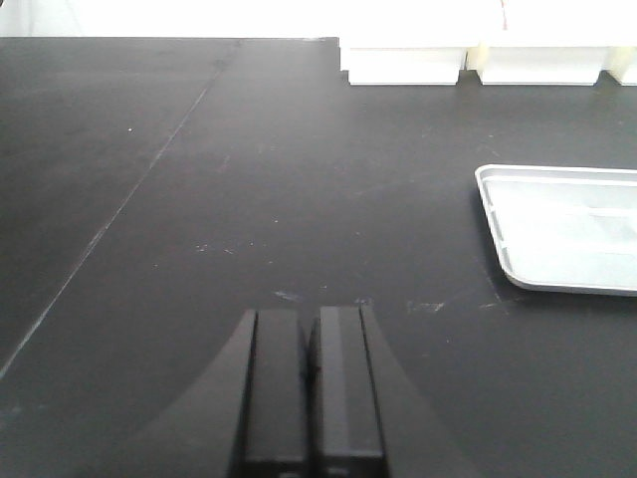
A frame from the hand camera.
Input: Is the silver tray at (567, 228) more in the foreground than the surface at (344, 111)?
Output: Yes
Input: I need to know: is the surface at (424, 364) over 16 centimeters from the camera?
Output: Yes
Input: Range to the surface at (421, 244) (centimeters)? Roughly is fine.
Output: Around 36 centimeters
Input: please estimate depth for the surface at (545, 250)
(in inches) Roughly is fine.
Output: Around 14 inches
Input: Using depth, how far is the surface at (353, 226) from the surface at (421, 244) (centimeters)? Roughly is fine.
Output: Around 5 centimeters
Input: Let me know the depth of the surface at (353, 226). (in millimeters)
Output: Around 381 millimeters
